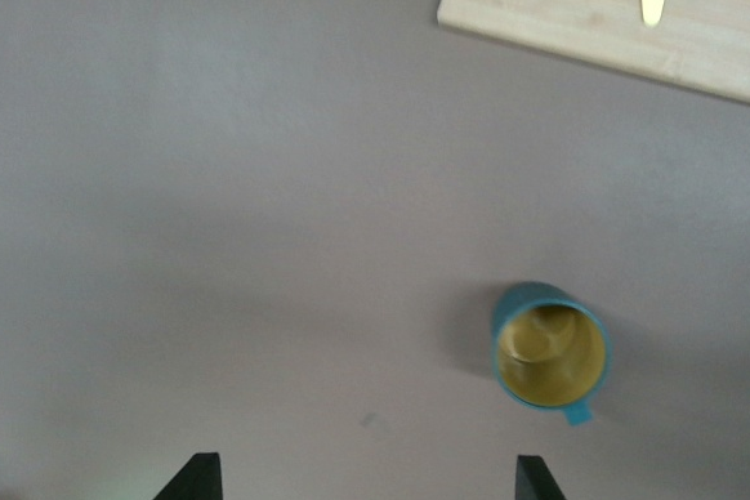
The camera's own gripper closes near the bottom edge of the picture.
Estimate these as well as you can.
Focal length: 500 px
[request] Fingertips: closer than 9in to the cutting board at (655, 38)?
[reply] no
